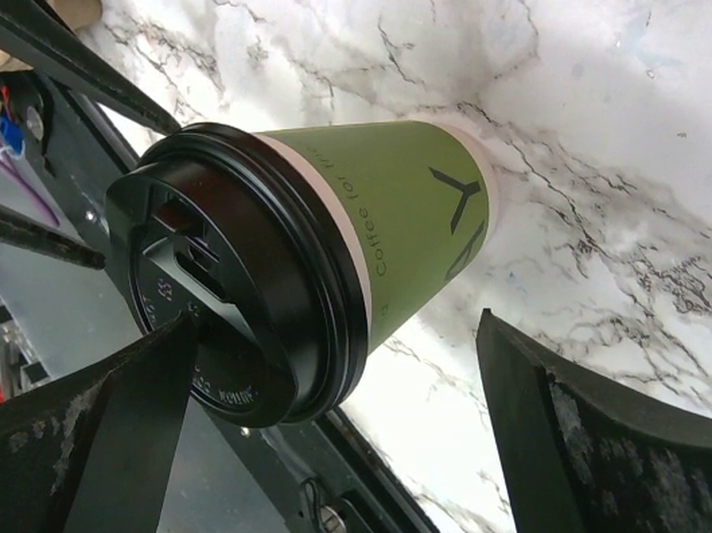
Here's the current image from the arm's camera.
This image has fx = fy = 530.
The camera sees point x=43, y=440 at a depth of 7.7cm.
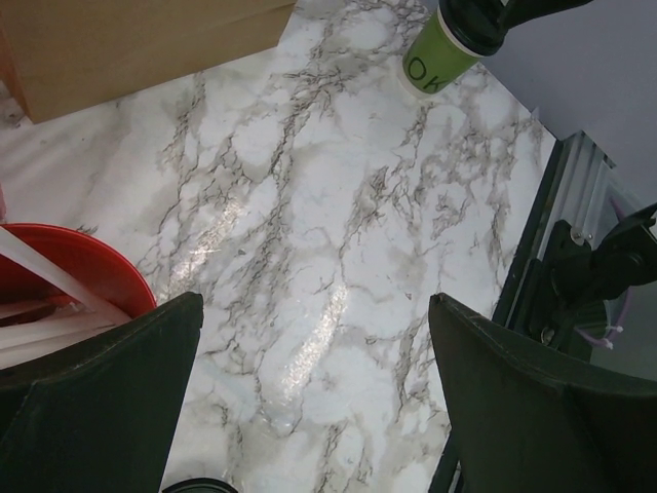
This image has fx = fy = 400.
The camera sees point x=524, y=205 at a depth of 56.6cm.
